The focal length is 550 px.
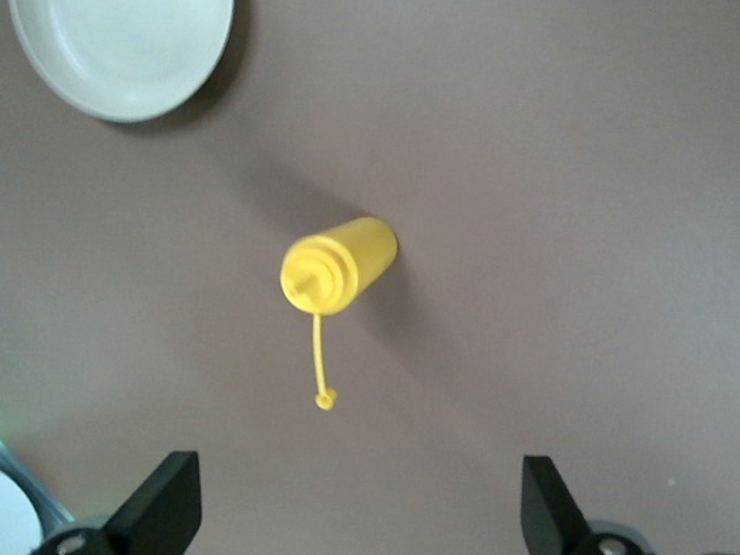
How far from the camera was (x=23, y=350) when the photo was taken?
0.569 meters

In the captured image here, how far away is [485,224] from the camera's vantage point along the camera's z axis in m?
0.423

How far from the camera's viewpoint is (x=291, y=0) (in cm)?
43.2

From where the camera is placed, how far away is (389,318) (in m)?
0.458

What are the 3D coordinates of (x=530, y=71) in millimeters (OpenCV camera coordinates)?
(118, -151, 395)

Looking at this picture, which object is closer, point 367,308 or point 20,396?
point 367,308

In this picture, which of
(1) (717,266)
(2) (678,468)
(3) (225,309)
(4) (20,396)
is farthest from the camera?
(4) (20,396)

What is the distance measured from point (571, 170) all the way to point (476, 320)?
0.450 ft

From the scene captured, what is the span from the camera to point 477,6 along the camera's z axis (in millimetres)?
396

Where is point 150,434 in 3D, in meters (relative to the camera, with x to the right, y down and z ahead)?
(-0.212, 0.152, 0.545)

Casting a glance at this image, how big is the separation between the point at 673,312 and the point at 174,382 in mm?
435

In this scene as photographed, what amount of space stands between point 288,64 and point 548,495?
15.82 inches

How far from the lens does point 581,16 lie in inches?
14.91

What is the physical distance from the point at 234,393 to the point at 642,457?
1.152 feet

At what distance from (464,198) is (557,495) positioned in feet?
1.058

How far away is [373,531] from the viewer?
0.498 metres

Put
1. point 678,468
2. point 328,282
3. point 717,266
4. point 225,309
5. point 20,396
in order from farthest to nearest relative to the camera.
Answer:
1. point 20,396
2. point 225,309
3. point 678,468
4. point 717,266
5. point 328,282

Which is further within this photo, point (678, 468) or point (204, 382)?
point (204, 382)

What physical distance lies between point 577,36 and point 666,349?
0.241m

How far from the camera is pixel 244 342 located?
499 millimetres

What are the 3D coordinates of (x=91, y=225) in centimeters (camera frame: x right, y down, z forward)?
(-25.6, -4.8, 52.0)

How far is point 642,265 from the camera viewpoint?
1.303 feet

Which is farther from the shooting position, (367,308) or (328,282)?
(367,308)
